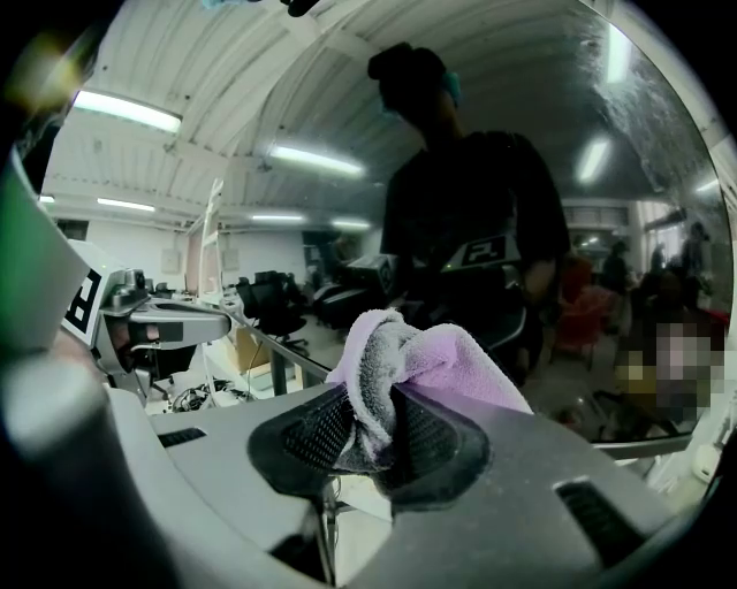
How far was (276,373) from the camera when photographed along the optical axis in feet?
1.92

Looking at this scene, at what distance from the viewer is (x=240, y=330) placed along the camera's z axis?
864mm

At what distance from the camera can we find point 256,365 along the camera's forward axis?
938 mm

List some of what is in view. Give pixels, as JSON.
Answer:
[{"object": "cloth", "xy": [422, 359]}, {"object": "screen", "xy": [518, 183]}]
